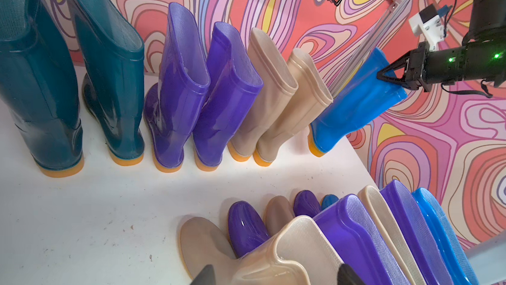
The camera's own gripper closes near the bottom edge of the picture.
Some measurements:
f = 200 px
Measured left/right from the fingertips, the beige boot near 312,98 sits 3.0 in to the right.
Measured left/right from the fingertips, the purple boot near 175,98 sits 5.8 in to the left.
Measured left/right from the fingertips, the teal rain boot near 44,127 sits 12.3 in to the left.
